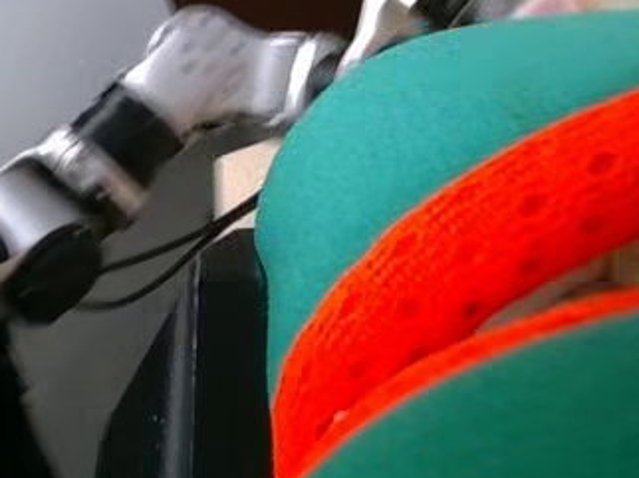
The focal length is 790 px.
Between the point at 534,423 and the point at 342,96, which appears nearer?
the point at 534,423

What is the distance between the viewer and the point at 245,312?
2.84 inches

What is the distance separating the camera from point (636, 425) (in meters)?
0.05

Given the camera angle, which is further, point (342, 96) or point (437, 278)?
point (342, 96)

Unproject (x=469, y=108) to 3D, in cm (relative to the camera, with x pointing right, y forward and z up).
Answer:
(1.2, 6.5, 1.1)

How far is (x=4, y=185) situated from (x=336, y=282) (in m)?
0.34

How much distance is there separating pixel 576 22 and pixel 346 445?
46 millimetres

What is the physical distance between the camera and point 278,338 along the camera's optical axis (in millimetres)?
65

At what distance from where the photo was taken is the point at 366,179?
0.213 feet

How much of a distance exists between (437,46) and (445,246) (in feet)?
0.11

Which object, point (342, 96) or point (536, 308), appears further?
point (342, 96)

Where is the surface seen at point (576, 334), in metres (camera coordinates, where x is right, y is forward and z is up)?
(0.017, 0.054, -0.006)

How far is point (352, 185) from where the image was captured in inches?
2.58

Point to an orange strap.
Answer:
(556, 207)

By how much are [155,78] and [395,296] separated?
0.37m

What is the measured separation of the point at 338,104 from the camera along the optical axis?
7.9cm

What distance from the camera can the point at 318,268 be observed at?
6.5 cm

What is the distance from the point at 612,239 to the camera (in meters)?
0.06
